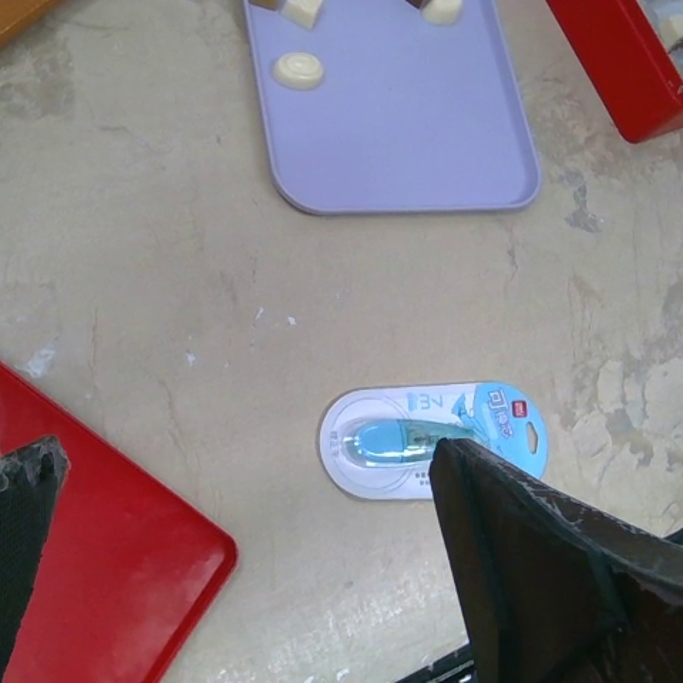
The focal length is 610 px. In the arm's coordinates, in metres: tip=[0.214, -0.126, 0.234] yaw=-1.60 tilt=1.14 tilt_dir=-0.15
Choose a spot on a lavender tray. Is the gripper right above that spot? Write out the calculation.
Lavender tray: at (401, 141)
Where the gripper would land: (179, 499)
Error right in the picture ≈ 0.151 m
Error up in the picture ≈ 0.264 m
Picture right, in the arm's axes = (cos(yaw), sin(yaw)) = (cos(-1.60), sin(-1.60)) = (-0.029, -1.000)
Picture up, in the arm's axes = (-sin(yaw), cos(yaw)) = (1.000, -0.029)
Move = error right × picture right + error up × picture up = 0.151 × (-0.029, -1.000) + 0.264 × (1.000, -0.029) = (0.260, -0.159) m
Goal = tip + move = (0.214, -0.126) + (0.260, -0.159) = (0.474, -0.285) m
Distance to move = √(0.260² + (-0.159)²) = 0.305 m
Lined up (within 0.02 m)? 0.305 ≥ 0.02, so no
